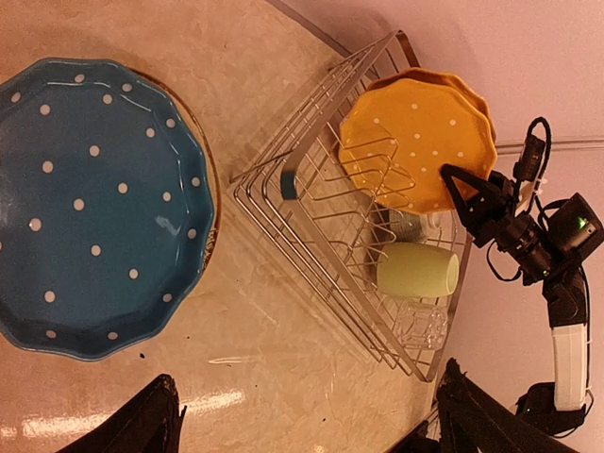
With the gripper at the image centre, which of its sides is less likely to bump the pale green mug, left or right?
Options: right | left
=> left
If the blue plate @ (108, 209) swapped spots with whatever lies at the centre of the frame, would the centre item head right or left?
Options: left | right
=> left
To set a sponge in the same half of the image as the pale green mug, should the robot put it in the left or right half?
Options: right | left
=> right
